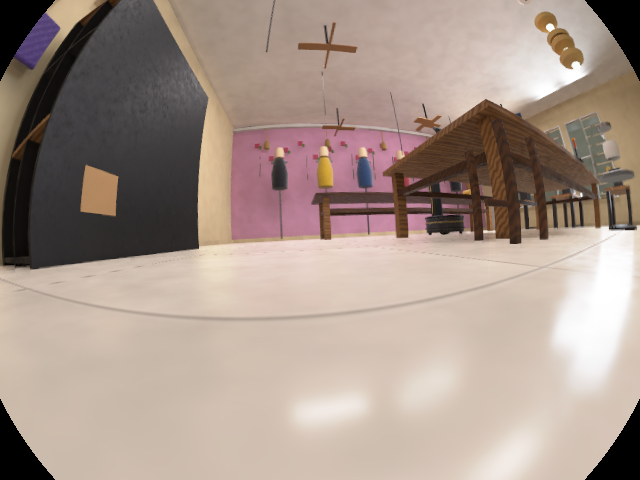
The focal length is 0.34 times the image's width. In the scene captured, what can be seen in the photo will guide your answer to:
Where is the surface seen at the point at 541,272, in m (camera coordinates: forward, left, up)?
(0.162, -0.273, -0.040)

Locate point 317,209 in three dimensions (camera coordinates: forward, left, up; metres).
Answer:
(6.067, 0.071, 0.865)

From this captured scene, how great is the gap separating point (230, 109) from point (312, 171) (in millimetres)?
2974

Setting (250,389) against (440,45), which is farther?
(440,45)

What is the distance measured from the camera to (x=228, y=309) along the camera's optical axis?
0.163 m

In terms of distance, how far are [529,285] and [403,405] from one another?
19.4 cm

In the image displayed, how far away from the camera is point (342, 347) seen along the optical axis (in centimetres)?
10.0

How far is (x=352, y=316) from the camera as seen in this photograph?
14.3 cm

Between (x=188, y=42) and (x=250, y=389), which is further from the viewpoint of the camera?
(x=188, y=42)

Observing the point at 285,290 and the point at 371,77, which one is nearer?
the point at 285,290

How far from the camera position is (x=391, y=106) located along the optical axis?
4989mm

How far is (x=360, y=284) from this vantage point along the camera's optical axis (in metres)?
0.239

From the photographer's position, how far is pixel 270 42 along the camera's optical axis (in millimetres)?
2637

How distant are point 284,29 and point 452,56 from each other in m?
3.308

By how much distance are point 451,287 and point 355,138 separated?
6.876 metres

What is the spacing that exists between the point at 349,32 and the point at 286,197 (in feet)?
14.703

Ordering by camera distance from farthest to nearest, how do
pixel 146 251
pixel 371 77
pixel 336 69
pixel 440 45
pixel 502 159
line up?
pixel 371 77, pixel 336 69, pixel 440 45, pixel 146 251, pixel 502 159

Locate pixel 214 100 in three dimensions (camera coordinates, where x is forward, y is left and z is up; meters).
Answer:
(3.912, 2.490, 3.293)

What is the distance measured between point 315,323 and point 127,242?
132.9 centimetres

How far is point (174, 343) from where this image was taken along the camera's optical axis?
0.309 ft

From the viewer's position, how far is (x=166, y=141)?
123.9 centimetres

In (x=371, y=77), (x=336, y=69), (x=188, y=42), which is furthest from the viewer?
(x=371, y=77)

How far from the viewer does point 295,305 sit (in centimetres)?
17.5
